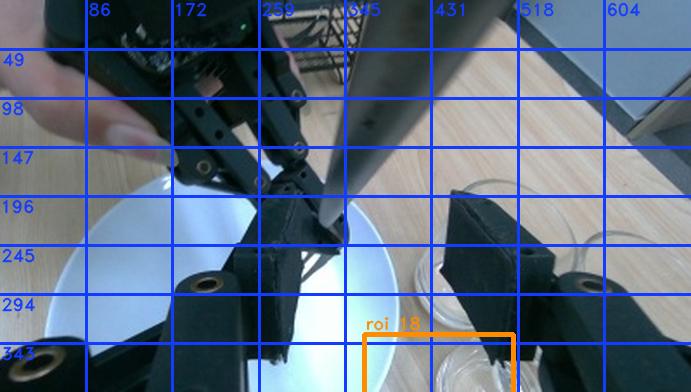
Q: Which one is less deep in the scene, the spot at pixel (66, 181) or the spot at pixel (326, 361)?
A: Should be the spot at pixel (326, 361).
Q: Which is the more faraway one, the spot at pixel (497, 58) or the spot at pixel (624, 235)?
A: That's the spot at pixel (497, 58).
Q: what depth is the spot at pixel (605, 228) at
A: Somewhere near 33.4 cm.
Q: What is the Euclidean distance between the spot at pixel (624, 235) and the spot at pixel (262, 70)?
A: 22.3 cm
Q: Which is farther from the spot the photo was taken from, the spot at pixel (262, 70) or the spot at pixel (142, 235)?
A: Farther: the spot at pixel (142, 235)
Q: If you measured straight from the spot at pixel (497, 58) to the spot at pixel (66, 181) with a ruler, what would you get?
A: Roughly 46.2 cm in a straight line.
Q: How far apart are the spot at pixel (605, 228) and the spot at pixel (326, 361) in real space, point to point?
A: approx 27.4 cm
